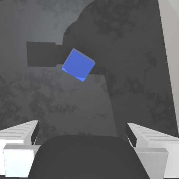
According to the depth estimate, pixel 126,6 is 14.1 inches from the camera.
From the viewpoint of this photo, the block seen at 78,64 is 14.5 inches away.
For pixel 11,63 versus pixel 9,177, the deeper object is pixel 9,177.
